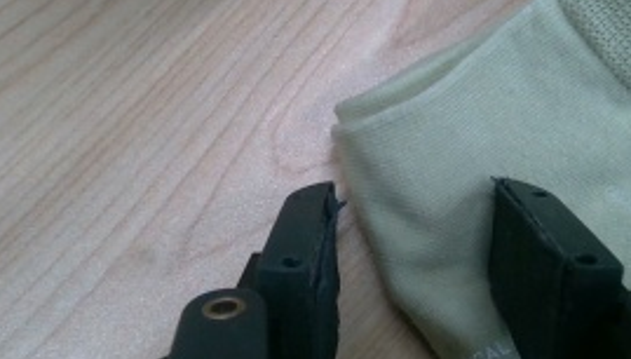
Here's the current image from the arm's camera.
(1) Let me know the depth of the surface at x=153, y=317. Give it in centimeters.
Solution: Roughly 11.0 centimeters
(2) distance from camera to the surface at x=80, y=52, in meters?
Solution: Roughly 0.124 meters
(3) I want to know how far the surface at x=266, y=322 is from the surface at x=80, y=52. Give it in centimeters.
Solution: Roughly 9.0 centimeters
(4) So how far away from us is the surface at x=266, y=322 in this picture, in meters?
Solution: Roughly 0.065 meters
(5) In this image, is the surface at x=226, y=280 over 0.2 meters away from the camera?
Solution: No
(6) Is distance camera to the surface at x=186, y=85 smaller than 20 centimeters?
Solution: Yes
